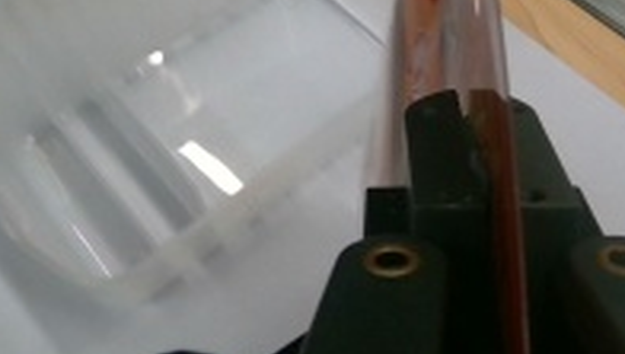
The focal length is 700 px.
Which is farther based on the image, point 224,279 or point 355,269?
point 224,279

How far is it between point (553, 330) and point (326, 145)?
0.292 m

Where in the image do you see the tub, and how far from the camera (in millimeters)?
(161, 94), 423 millimeters

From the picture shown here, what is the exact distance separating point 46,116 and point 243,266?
0.483 feet

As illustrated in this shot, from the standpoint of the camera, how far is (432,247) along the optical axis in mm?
74

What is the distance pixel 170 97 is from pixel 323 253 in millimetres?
136

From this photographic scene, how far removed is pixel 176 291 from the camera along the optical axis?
1.200 feet

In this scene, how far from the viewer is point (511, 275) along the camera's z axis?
0.073 metres

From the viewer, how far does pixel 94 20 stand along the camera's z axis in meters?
0.387

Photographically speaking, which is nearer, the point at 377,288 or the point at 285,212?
the point at 377,288

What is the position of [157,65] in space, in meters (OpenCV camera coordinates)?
(-0.092, -0.069, 0.433)

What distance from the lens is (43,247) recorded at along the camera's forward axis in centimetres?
38.3

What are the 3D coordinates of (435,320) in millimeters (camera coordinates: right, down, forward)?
(11, 13, 64)

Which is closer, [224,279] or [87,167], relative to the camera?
[224,279]

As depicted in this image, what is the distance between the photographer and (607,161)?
381mm

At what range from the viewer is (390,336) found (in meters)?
0.062

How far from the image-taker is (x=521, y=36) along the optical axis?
0.428m
